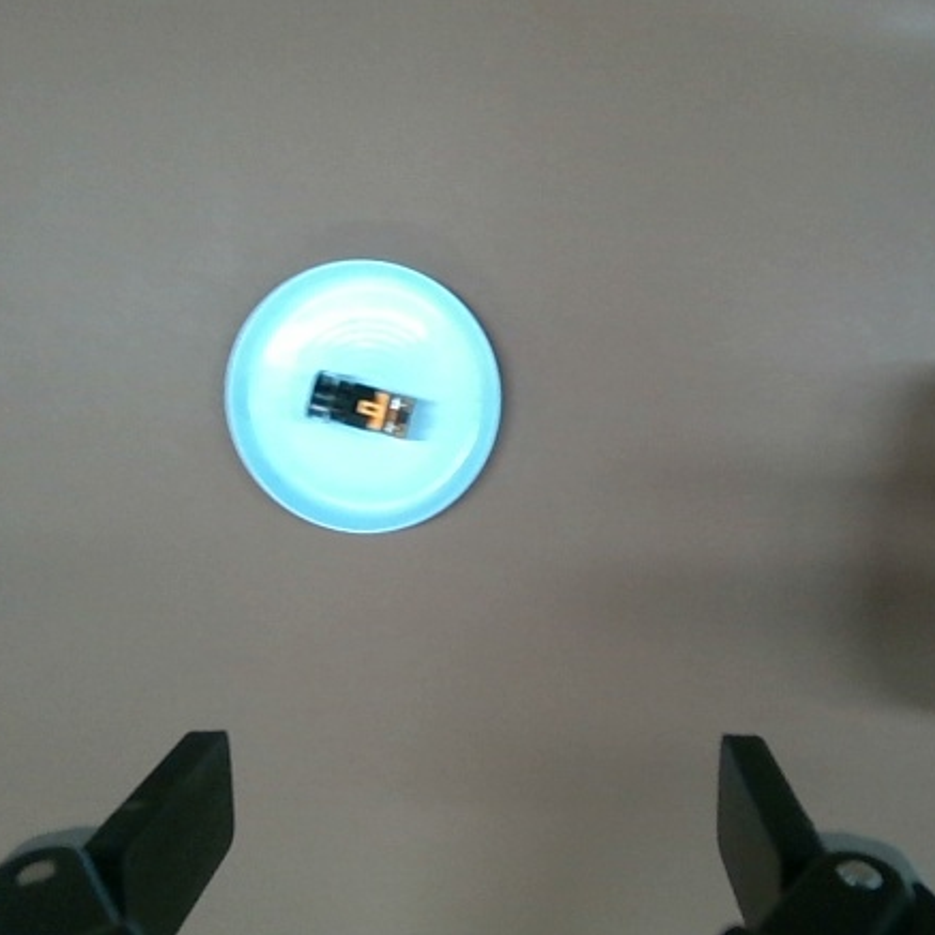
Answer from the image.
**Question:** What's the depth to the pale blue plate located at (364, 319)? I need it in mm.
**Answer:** About 570 mm from the camera.

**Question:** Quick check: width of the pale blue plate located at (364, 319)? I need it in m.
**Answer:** It measures about 0.188 m.

